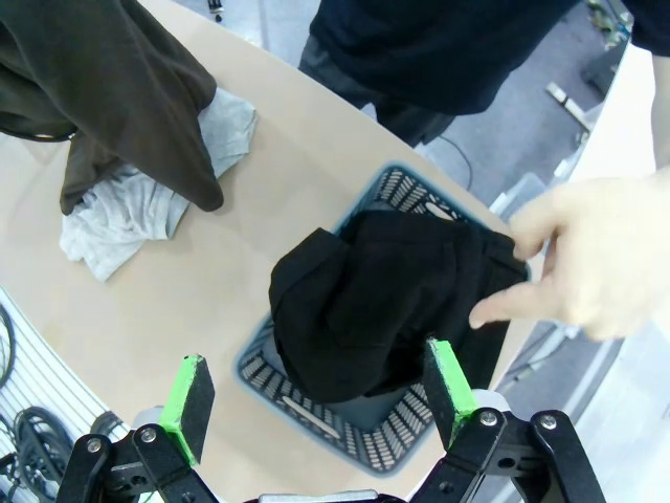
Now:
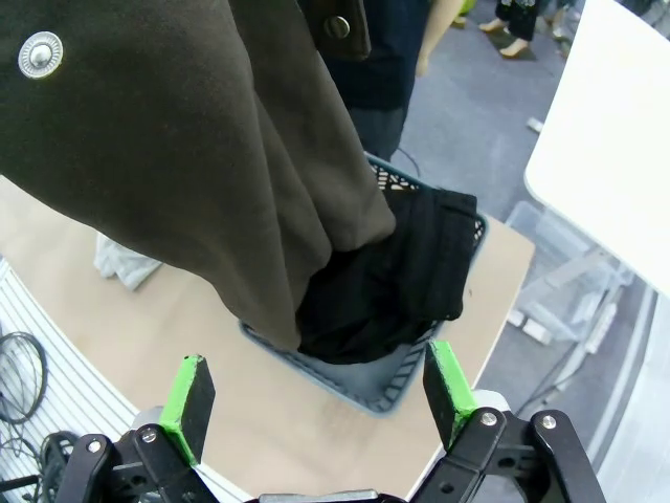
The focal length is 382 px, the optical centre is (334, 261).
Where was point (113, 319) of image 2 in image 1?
[83, 312]
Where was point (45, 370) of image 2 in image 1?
[13, 341]
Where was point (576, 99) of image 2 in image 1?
[627, 106]
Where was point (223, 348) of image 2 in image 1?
[209, 360]
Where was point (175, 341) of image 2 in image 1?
[154, 346]
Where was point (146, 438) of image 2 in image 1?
on the gripper
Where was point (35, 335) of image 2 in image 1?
[0, 301]
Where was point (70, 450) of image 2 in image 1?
[44, 427]
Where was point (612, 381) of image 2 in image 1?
[584, 368]
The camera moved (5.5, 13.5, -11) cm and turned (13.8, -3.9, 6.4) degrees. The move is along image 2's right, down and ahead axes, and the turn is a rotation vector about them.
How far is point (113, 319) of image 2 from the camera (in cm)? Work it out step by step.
Match in image 1: (83, 312)
Lens distortion: too large to triangulate
Depth ≈ 59.2 cm
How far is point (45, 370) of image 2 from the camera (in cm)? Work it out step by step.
Match in image 1: (13, 341)
Lens distortion: too large to triangulate
Depth ≈ 69.6 cm
